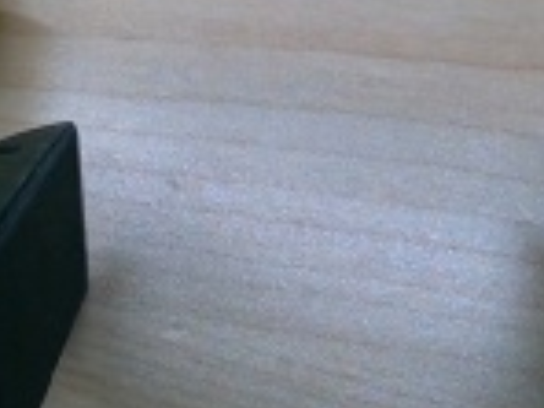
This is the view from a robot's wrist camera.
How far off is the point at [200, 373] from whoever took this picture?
107 mm
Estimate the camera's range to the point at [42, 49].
126 mm
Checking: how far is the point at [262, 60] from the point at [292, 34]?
7 mm
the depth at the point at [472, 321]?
109 mm
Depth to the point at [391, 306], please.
110 mm
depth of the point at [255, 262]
113 mm
